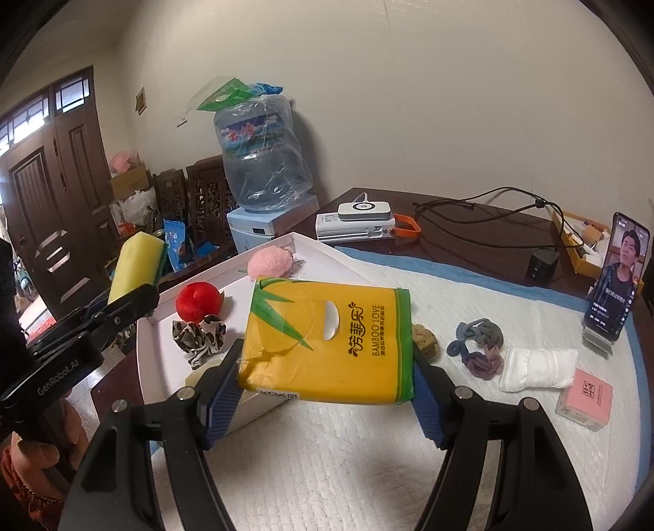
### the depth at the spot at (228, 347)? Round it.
Estimated at 29 centimeters.

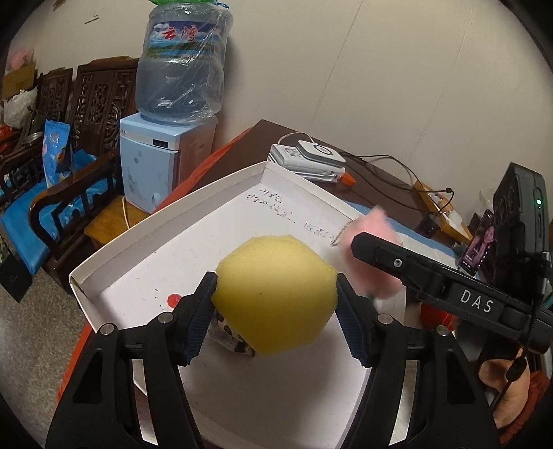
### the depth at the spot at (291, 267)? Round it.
Estimated at 10 centimeters.

